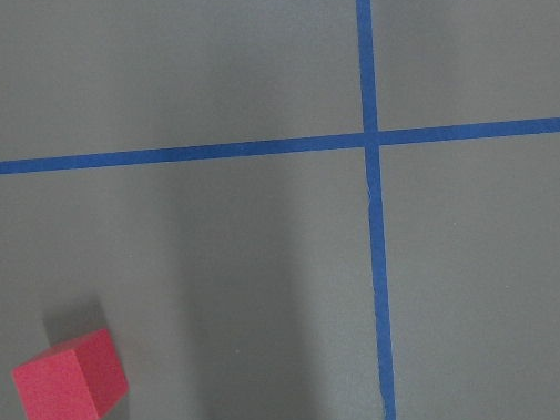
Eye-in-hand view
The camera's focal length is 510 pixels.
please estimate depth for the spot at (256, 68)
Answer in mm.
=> Close to 363 mm.
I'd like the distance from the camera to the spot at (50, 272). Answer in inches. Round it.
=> That's 16 in.
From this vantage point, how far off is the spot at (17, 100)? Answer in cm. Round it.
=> 39 cm or so.
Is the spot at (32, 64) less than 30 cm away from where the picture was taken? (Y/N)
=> N.
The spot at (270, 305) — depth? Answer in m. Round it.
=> Its depth is about 0.38 m.
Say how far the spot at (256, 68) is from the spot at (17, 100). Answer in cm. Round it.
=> Approximately 19 cm.
